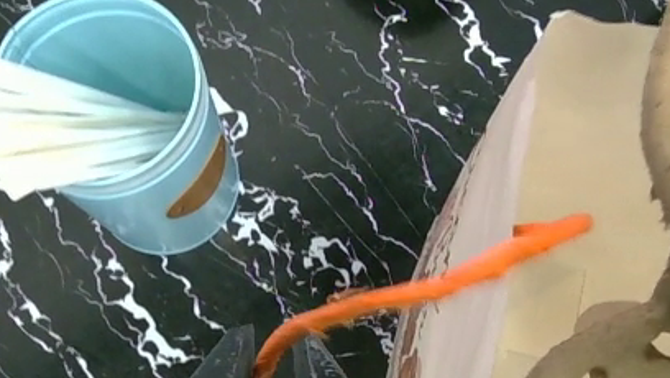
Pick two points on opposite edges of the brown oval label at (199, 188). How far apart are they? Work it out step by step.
Physical size ≈ 4.8 cm
Edges: (179, 217), (226, 152)
Apparent size = √((226 − 179)² + (217 − 152)²) = 80 px
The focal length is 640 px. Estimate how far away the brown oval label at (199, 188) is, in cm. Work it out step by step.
Distance from the camera = focal length × physical size ÷ apparent size = 640 × 4.8 ÷ 80 = 38.4 cm
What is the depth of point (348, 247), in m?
0.448
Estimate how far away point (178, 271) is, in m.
0.451
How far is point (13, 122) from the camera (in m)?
0.268
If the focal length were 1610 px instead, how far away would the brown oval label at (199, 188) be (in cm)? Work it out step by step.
Distance from the camera = focal length × physical size ÷ apparent size = 1610 × 4.8 ÷ 80 = 96.6 cm
